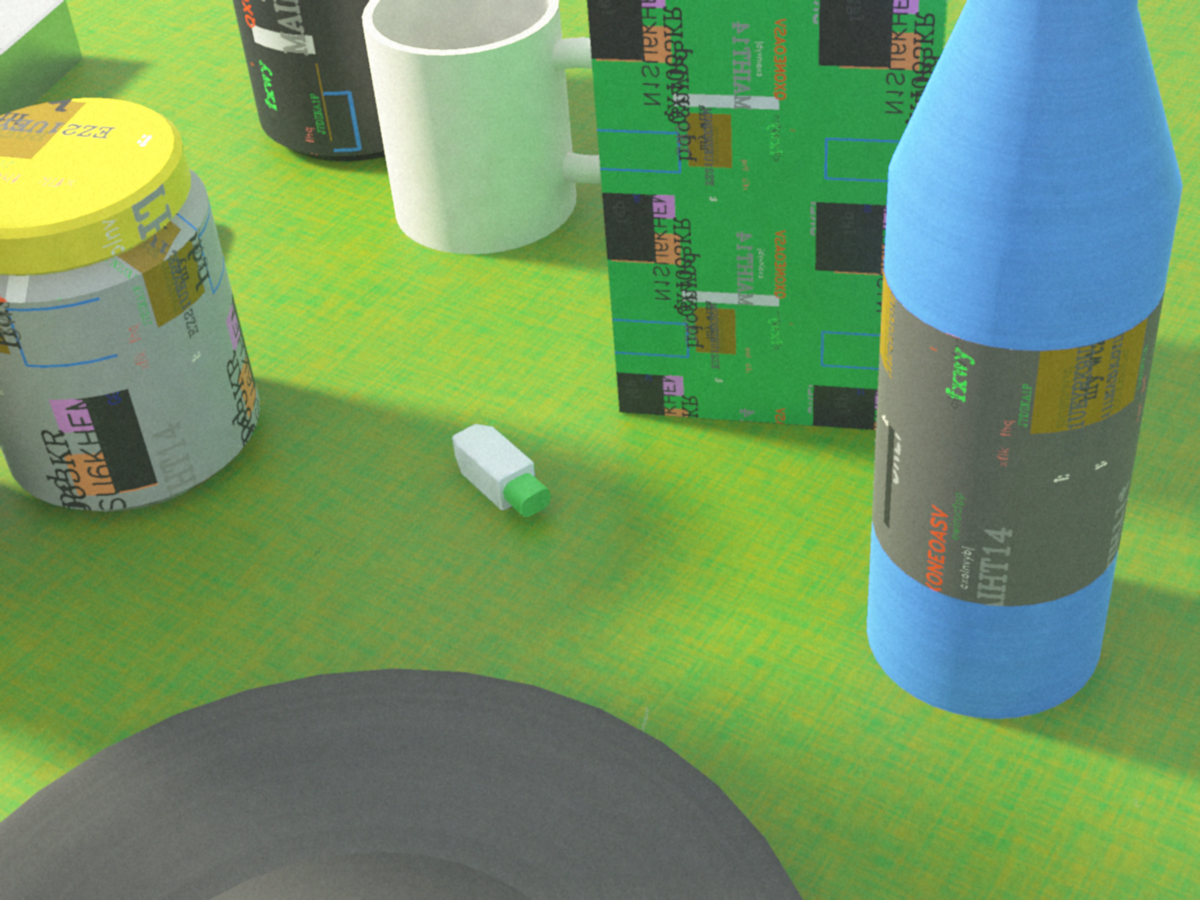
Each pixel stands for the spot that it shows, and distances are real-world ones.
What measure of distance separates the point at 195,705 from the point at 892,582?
18.3 cm

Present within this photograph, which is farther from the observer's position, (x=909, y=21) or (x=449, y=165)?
(x=449, y=165)

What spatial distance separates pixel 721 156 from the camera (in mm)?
460

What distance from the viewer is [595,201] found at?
2.035 ft

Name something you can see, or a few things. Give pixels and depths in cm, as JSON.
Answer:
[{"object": "mug", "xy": [477, 119], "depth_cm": 56.5}]

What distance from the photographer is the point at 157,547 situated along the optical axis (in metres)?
0.495

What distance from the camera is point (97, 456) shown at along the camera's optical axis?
1.596 ft

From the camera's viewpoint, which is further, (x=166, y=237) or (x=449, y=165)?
(x=449, y=165)

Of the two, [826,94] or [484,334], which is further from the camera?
[484,334]

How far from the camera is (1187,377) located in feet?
1.710

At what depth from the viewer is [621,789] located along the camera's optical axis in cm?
39.9

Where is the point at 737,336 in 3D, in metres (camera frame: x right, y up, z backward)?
(0.040, 0.033, -0.498)

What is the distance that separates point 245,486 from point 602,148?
5.88 inches

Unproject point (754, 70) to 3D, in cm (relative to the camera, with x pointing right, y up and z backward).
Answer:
(4.0, 9.8, -44.2)

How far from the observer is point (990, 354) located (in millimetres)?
354

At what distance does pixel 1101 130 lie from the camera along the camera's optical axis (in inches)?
12.92

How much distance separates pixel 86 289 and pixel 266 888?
0.543 feet

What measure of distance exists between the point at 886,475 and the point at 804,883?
0.096 meters
